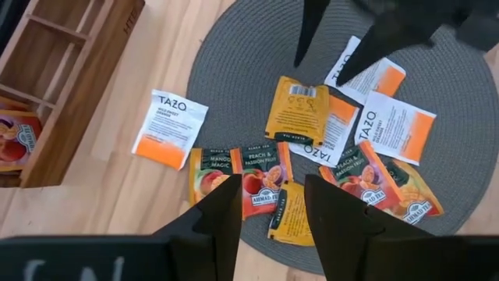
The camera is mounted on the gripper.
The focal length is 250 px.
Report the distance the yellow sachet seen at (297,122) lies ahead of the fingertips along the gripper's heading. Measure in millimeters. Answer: Roughly 177 mm.
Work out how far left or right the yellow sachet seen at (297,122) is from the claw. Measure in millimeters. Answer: It comes to 40 mm to the right.
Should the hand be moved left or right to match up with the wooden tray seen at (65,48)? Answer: Pretty sure it's left.
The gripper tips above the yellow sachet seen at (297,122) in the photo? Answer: No.
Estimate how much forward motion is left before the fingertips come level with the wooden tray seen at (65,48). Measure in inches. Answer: 8.4 in in the pointing direction.
